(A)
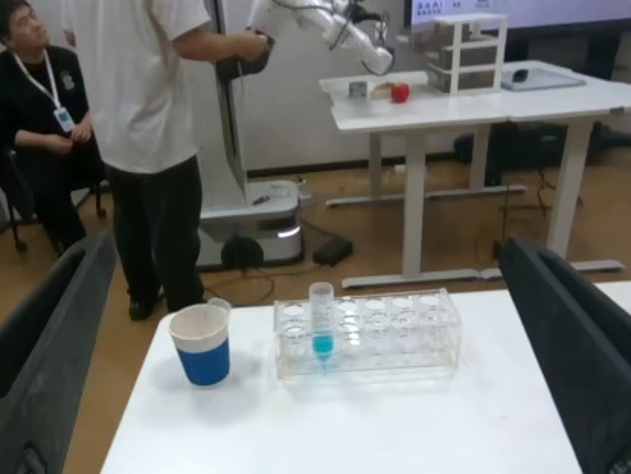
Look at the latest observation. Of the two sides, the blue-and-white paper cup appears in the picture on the left.
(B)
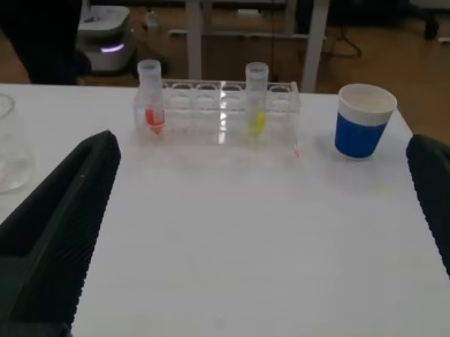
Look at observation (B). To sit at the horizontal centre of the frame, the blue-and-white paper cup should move left.
